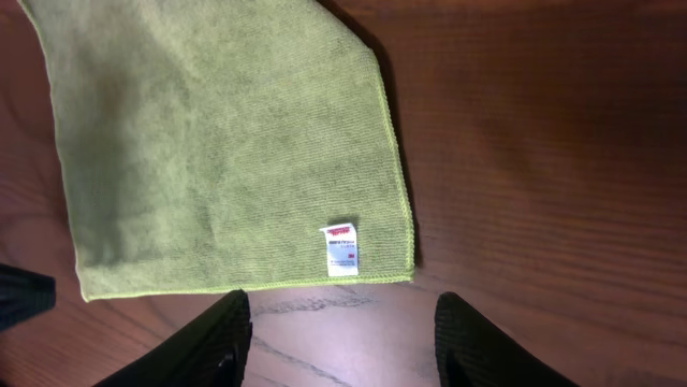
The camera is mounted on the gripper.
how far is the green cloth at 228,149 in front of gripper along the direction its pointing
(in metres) 0.175 metres
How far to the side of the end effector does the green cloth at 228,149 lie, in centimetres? left 8.4 centimetres
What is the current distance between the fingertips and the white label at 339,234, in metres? 0.136 metres
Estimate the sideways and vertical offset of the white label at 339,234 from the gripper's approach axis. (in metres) left 0.001 metres; down 0.050 metres
